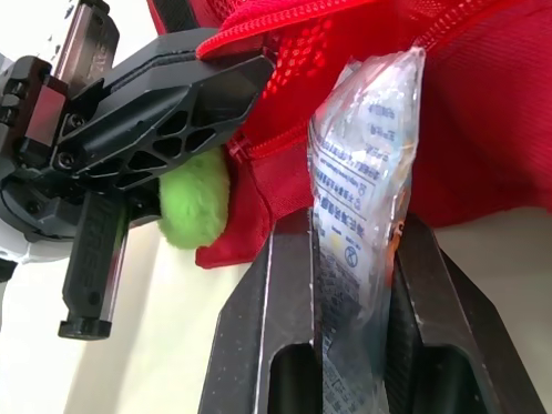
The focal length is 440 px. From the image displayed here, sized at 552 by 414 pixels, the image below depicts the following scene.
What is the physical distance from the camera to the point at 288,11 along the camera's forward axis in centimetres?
9.3

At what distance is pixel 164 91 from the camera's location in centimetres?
10.9

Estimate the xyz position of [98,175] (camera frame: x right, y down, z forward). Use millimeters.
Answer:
(-55, -10, 134)

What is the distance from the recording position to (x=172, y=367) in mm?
182

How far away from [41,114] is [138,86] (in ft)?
0.13

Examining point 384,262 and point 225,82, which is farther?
point 225,82

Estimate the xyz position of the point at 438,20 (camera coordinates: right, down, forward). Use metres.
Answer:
(0.032, -0.036, 0.082)

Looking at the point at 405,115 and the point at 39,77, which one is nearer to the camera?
the point at 405,115

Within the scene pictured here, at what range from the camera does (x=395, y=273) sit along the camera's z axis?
6.7 cm

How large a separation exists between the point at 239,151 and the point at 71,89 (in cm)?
5.9

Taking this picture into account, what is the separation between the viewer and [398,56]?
0.233 feet

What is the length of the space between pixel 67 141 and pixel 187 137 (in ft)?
0.12

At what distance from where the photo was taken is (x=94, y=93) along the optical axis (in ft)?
0.44

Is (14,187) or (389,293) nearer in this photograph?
(389,293)

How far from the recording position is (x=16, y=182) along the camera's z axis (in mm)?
138

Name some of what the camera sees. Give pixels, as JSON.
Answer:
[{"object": "clear printed packet", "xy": [371, 144]}]

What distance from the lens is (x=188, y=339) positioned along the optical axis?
0.17m
